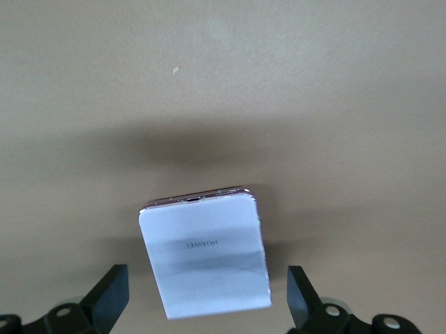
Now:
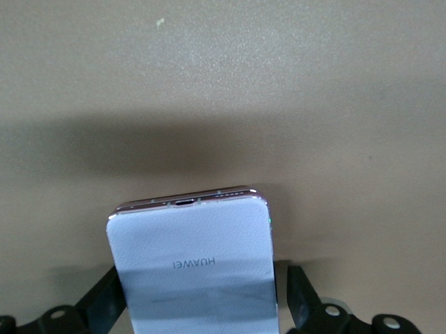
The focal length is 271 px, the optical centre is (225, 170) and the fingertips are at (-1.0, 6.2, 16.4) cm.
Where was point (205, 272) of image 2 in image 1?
[211, 251]
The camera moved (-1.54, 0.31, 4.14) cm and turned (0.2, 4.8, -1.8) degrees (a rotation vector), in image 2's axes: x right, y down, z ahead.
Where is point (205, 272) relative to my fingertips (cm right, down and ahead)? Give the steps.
Same point in image 1: (211, 251)
Lens distortion: small
Corrected for the turn = (211, 251) rotated by (-0.2, -4.8, 1.8) degrees = (185, 252)
Disparity in x = 185 − 205 = -20 px
Pixels from centre = 185 − 225 = -40 px
Depth = (focal length × move right − pixels from centre × move ahead) / disparity = (271 × (-1.54) − (-40) × 4.14) / (-20) = (-417.34 − (-165.6)) / (-20) = -251.74 / (-20) = 12.6 cm
Right of the camera = (x − centre x) × depth / focal length = (205 − 225) × 12.6 / 271 = -0.9 cm
Down from the camera = (y − centre y) × depth / focal length = (272 − 170) × 12.6 / 271 = 4.7 cm
Offset = (right, down, depth) − fingertips = (-0.9, 4.7, 12.6) − (-1.0, 6.2, 16.4) = (0.1, -1.5, -3.8) cm
Between the fingers? maybe
